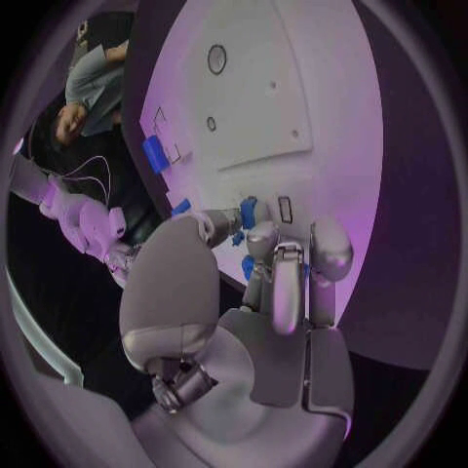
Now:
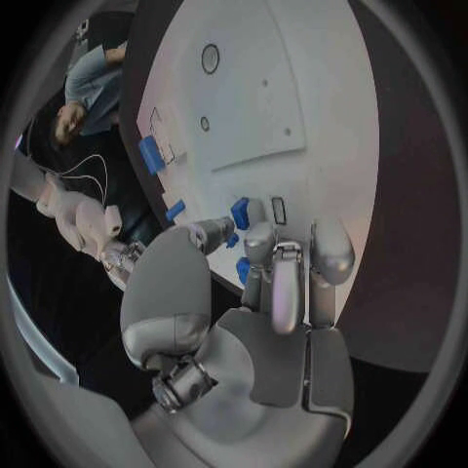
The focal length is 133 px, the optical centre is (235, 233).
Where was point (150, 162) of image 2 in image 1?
[154, 162]
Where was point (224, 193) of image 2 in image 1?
[231, 192]
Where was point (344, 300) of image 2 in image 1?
[348, 297]
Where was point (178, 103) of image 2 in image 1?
[184, 103]
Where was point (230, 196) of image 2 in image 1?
[236, 195]
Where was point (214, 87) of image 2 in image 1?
[221, 87]
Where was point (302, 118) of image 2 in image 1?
[309, 120]
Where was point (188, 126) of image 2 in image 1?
[194, 126]
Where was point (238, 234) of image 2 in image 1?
[243, 233]
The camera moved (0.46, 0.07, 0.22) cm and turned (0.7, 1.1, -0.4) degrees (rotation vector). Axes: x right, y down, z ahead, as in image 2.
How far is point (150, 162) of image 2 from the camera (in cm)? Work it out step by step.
Same point in image 1: (154, 162)
Lens distortion: too large to triangulate
Depth ≈ 20.3 cm
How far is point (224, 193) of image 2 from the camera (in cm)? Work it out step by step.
Same point in image 1: (231, 192)
Lens distortion: too large to triangulate
Depth ≈ 15.5 cm
